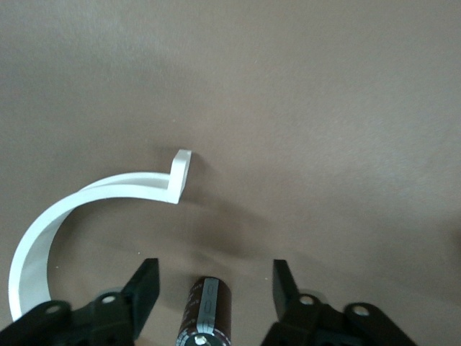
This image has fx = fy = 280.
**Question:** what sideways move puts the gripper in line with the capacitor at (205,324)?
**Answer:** Just about 0.4 centimeters to the left.

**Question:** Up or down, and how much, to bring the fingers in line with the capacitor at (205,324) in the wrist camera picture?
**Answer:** It's 1.4 centimeters down.

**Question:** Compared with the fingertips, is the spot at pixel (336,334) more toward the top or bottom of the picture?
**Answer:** The spot at pixel (336,334) is nearer the bottom of the picture than the fingertips.

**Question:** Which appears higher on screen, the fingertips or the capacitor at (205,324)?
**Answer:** The fingertips are higher in the picture.

